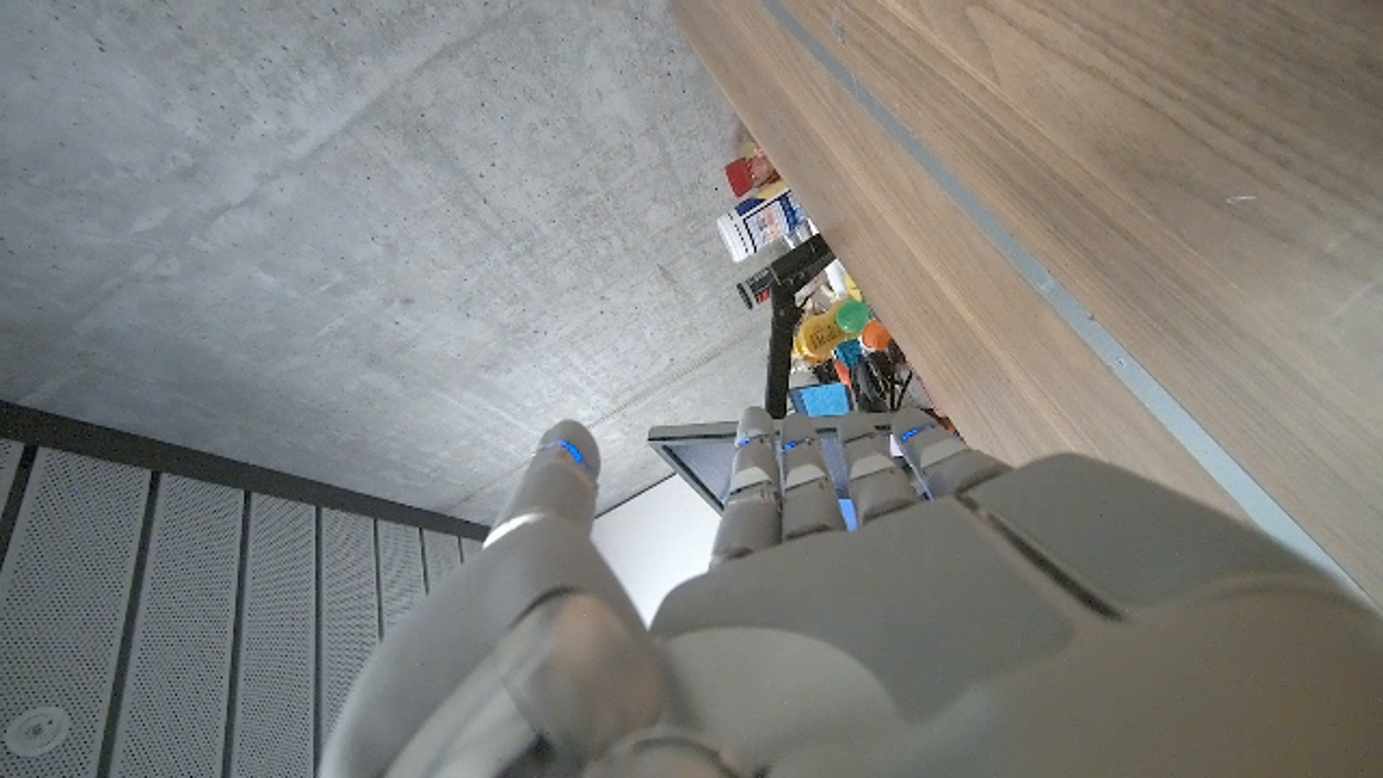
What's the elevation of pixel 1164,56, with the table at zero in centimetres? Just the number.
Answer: 0.0
